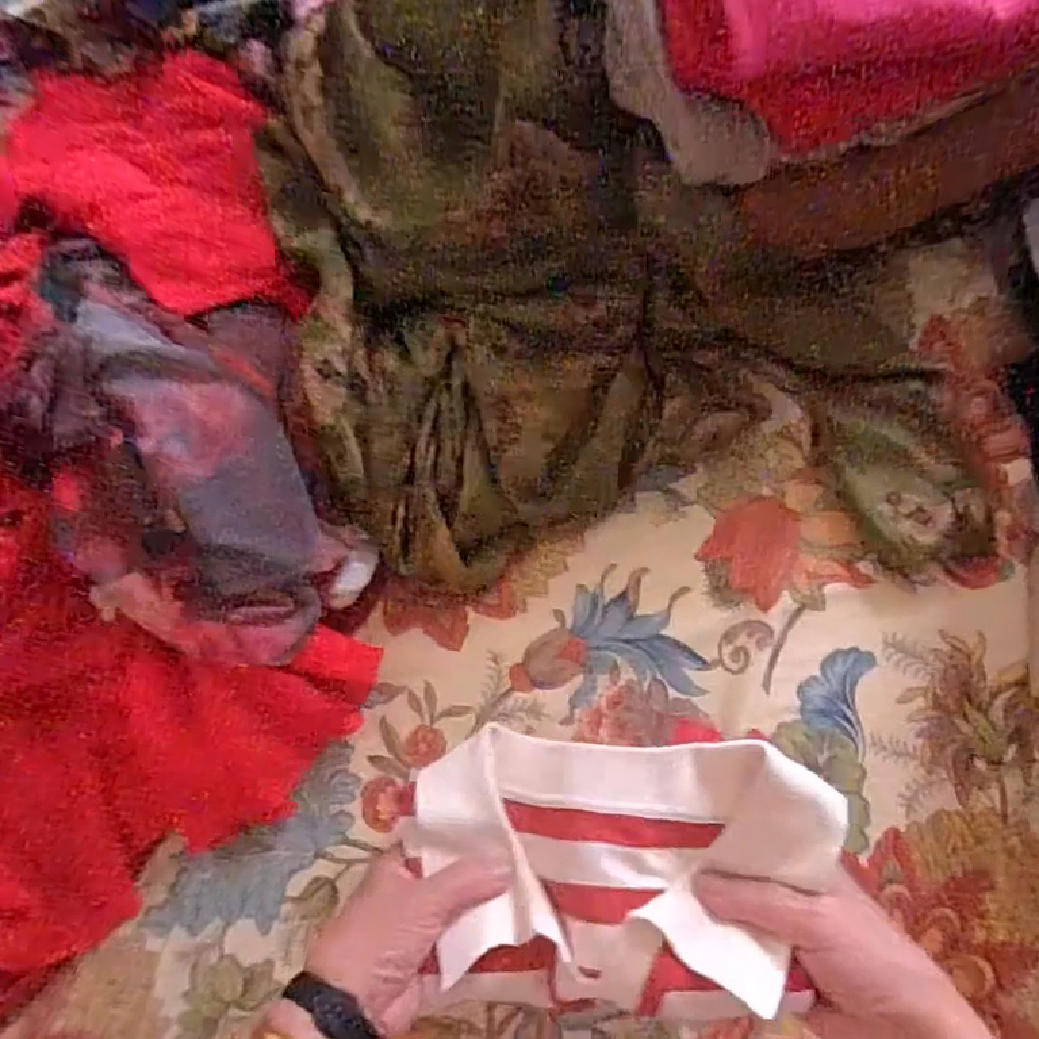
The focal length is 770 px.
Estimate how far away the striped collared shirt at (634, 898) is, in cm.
41.7
